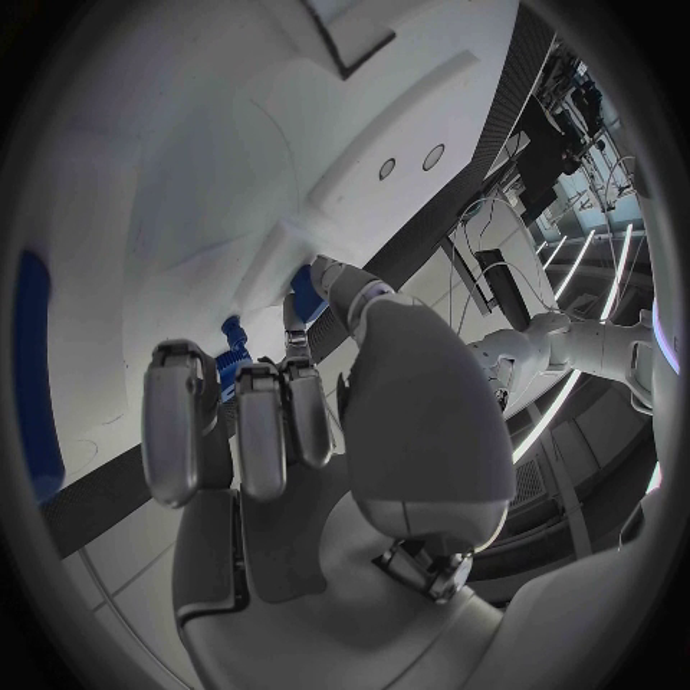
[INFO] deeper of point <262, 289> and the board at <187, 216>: point <262, 289>
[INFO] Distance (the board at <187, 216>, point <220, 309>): 6.3 cm
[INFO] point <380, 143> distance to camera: 7.4 cm
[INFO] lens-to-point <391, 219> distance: 16.8 cm
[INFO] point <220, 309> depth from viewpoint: 10.6 cm
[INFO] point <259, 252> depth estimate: 9.3 cm
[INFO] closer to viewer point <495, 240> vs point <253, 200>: point <253, 200>
